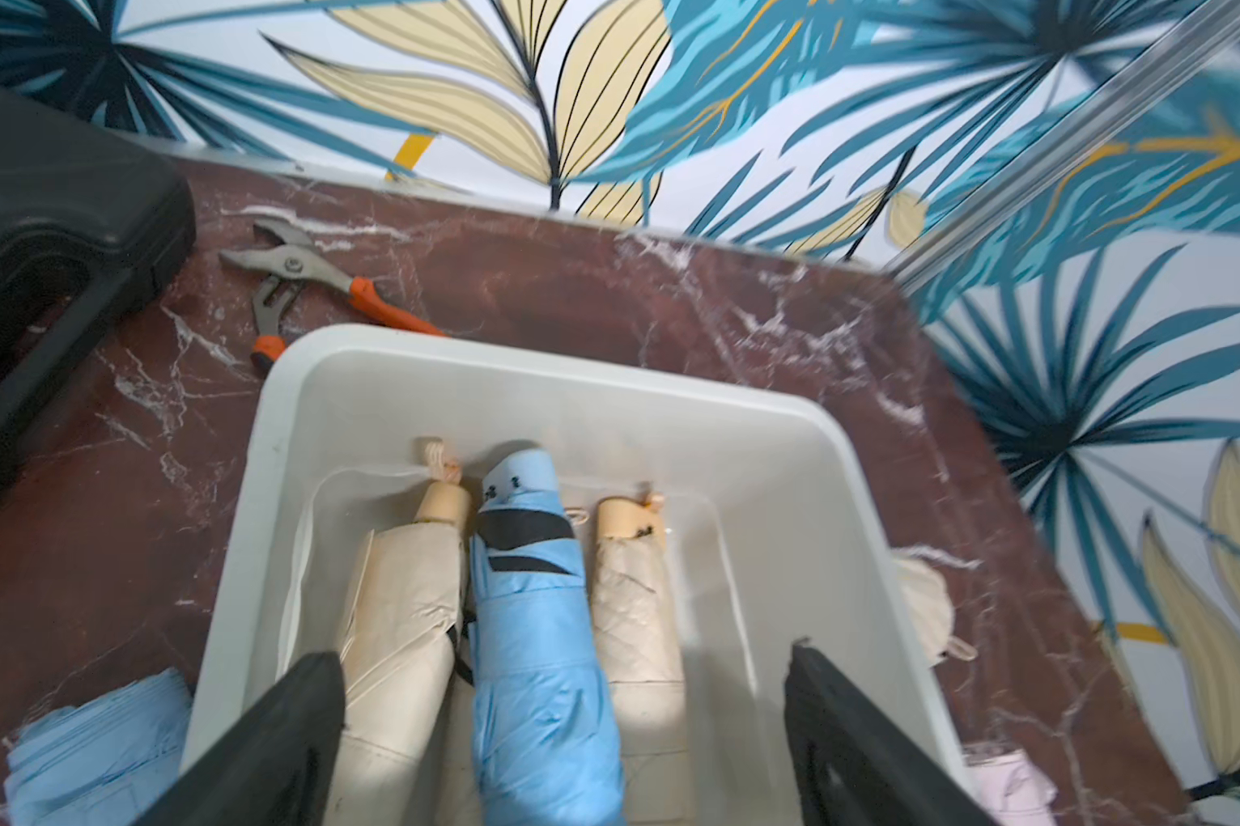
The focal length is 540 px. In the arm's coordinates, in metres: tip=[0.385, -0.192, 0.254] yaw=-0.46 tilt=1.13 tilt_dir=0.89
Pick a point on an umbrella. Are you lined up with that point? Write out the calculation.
Umbrella: pixel (539, 638)
Spot straight below the gripper: (381, 731)
Gap right in the image ≈ 0.056 m
Gap up in the image ≈ 0.032 m
Image right, in the arm's axes = (cos(yaw), sin(yaw)) = (cos(-0.46), sin(-0.46)) = (0.896, -0.444)
Image up, in the arm's axes = (-sin(yaw), cos(yaw)) = (0.444, 0.896)
Move = gap right * image right + gap up * image up = 0.056 * (0.896, -0.444) + 0.032 * (0.444, 0.896) = (0.064, 0.004) m
New position = tip + move = (0.385, -0.192) + (0.064, 0.004) = (0.449, -0.188) m
Distance to move = sqrt(0.064^2 + 0.004^2) = 0.064 m
Lined up (within 0.02 m)? 0.064 >= 0.02, so no
